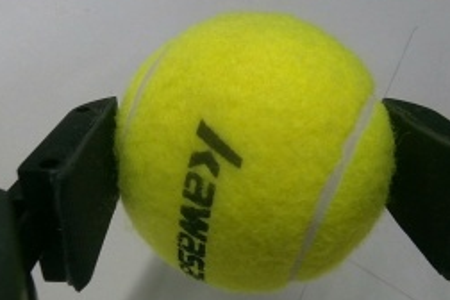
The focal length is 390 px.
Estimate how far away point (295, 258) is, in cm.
8.4
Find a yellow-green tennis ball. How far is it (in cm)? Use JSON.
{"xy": [256, 140], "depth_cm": 7.6}
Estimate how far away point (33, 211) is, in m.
0.076
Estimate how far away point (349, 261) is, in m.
0.170
